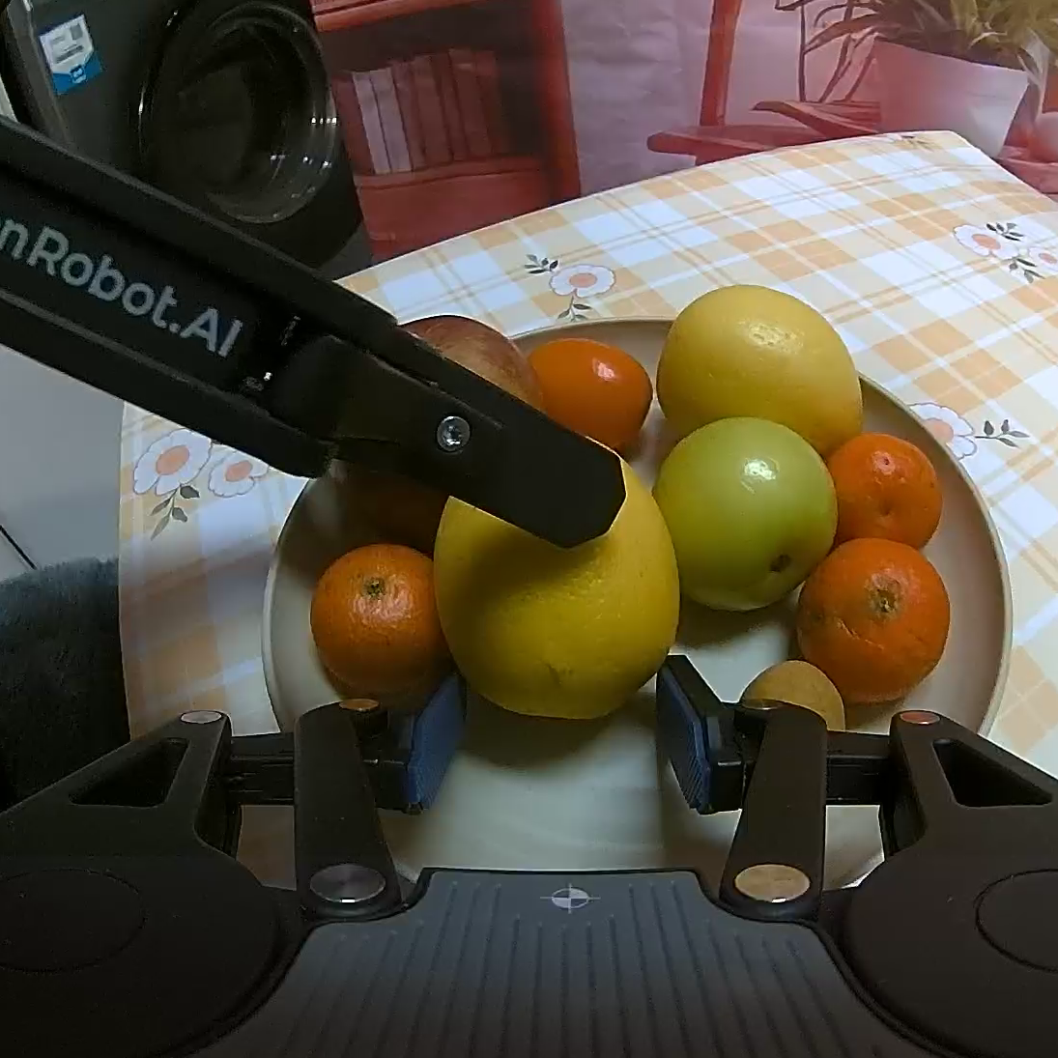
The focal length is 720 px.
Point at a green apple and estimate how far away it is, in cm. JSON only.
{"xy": [747, 497], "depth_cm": 16.0}
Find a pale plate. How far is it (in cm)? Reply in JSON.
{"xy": [537, 793], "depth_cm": 16.2}
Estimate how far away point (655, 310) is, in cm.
29.4
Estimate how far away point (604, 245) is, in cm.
33.7
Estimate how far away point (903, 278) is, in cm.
30.2
